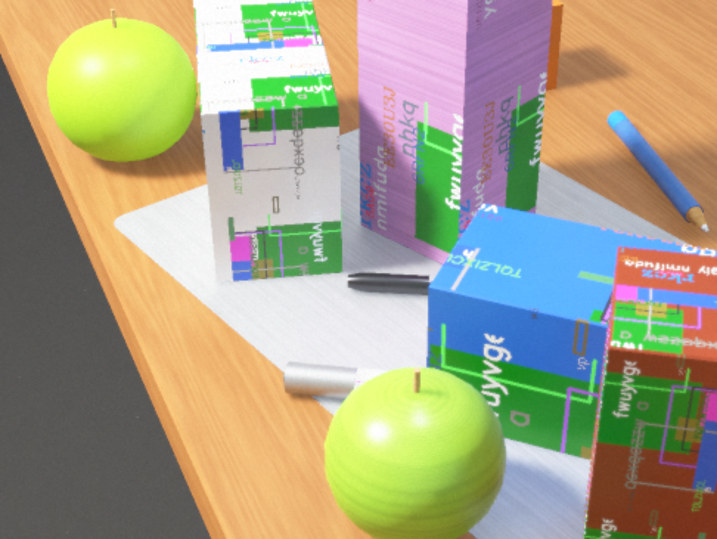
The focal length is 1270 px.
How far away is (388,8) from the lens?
600 mm

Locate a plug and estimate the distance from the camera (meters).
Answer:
(388,282), 0.625 meters

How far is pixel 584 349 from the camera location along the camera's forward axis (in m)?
0.50

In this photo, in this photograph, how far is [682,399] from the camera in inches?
15.70

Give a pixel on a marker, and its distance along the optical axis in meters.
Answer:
(658, 170), 0.710 meters

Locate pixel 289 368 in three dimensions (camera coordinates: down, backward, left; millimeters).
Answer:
(44, -560, 30)

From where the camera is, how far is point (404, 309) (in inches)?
24.40

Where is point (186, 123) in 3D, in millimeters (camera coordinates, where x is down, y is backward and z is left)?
(-83, -729, 97)

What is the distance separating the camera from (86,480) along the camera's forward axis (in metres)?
1.80

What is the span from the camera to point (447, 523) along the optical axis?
1.509 feet

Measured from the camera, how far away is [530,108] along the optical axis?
2.095 feet

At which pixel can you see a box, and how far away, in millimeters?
[267,126], 595 millimeters

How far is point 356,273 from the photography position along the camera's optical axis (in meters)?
0.63
